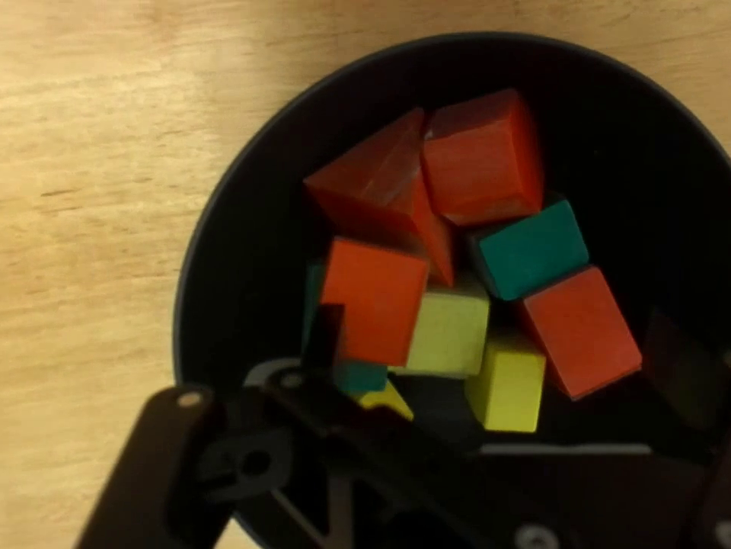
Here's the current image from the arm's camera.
### Planning a pinch grasp on the red cube at (582,332): how wide is it? I need it in inches.
1.1 inches

### Planning a pinch grasp on the orange-red cube at (378,300): how wide is it? I need it in inches.
1.1 inches

### Planning a pinch grasp on the yellow block at (515,387): how wide is it? I need it in inches.
0.9 inches

### Planning a pinch grasp on the teal block at (536,248): how wide is it? I need it in inches.
0.9 inches

